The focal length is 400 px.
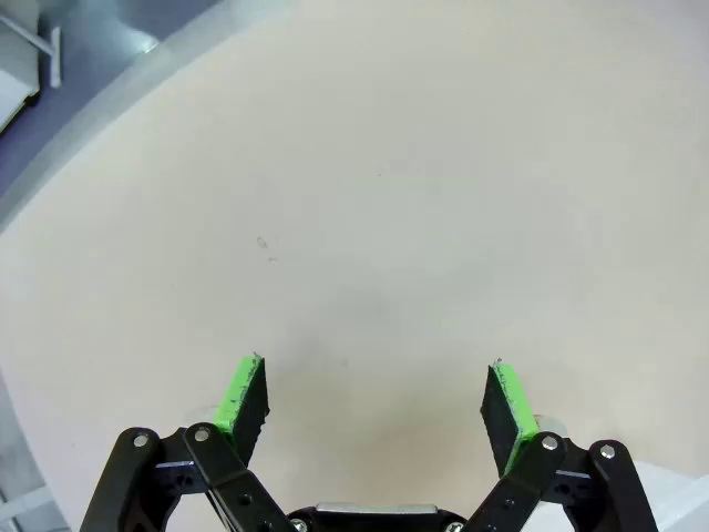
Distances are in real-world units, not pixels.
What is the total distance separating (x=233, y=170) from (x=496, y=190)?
0.174 metres

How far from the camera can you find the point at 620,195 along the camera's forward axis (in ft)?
0.788

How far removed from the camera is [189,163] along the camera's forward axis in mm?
257

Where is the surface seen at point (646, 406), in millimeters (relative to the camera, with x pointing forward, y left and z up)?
(225, -220, -96)

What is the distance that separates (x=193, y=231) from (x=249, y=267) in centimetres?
4.8

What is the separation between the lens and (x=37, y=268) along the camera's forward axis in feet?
0.859

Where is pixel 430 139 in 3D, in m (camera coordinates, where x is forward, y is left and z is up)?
(0.249, -0.055, 0.089)

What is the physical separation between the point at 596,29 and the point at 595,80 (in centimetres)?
6.1

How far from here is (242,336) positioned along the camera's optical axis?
24.7 centimetres

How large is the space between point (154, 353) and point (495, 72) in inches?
12.30

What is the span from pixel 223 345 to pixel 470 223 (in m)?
0.175

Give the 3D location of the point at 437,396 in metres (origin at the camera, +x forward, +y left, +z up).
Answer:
(0.238, -0.057, -0.075)

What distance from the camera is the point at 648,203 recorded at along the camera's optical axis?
0.783 ft

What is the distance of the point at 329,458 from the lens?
0.239 meters

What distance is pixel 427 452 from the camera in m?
0.236

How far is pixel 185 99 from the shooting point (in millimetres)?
261

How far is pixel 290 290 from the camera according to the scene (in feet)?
0.811

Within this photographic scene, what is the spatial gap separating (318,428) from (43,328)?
234mm
